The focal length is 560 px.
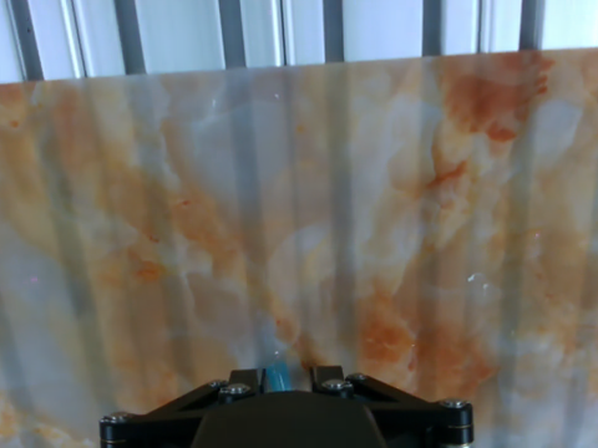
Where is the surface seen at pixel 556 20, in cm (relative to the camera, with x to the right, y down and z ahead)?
(10.3, -8.1, 22.8)

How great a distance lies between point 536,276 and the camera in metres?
0.266

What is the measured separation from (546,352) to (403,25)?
0.174 m

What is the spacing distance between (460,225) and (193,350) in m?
0.136

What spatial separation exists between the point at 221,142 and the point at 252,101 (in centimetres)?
2.1

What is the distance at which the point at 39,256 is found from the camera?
244 mm

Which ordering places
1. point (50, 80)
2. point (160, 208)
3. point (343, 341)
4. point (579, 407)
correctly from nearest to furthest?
point (50, 80)
point (160, 208)
point (343, 341)
point (579, 407)

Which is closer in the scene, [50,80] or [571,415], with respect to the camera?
[50,80]

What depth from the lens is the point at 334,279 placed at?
25.8cm

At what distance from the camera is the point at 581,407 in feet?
0.967

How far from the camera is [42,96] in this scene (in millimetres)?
221

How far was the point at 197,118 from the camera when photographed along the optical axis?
22.9 centimetres

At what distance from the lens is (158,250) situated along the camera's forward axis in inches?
9.73

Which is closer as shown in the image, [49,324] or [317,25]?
[317,25]

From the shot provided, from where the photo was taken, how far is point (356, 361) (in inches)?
10.82

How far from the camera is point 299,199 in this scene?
244 millimetres

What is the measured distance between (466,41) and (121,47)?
0.447ft

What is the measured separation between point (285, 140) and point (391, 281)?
8.3cm

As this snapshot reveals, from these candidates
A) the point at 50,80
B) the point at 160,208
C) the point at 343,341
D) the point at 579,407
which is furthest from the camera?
the point at 579,407

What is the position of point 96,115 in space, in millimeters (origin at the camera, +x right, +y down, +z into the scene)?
(-81, -44, 225)

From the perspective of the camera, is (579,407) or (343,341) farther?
(579,407)

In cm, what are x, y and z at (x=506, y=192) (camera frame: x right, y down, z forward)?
(9.1, -1.4, 25.0)

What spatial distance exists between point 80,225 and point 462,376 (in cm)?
19.6
